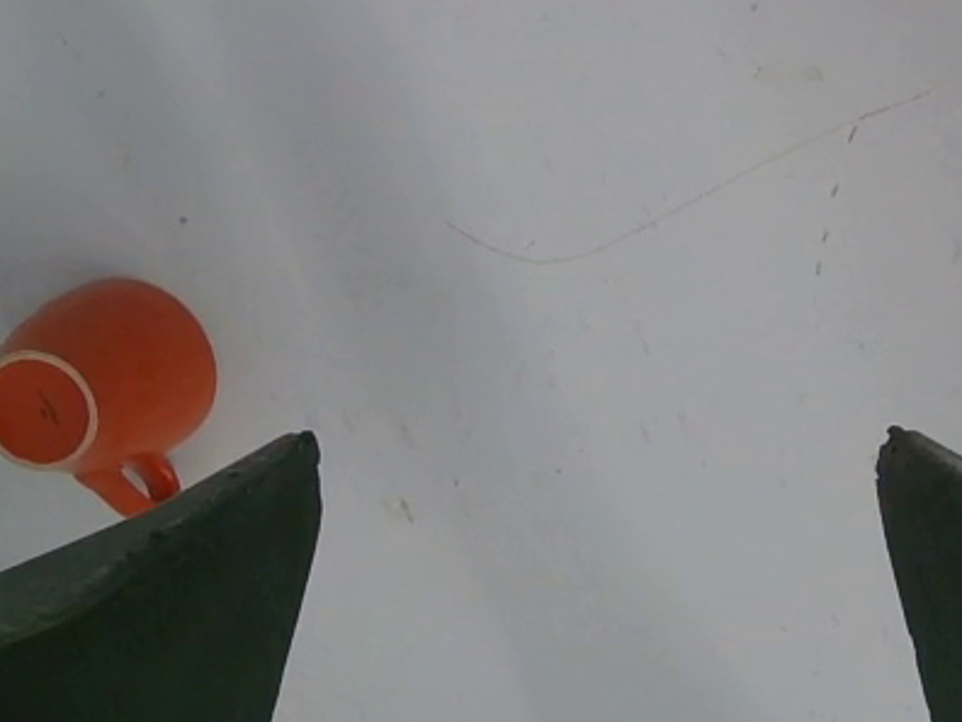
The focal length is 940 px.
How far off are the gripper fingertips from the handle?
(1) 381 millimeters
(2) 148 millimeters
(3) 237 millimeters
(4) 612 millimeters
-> (3) 237 millimeters
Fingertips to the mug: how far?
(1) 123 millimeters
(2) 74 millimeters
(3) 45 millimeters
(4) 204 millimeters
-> (4) 204 millimeters
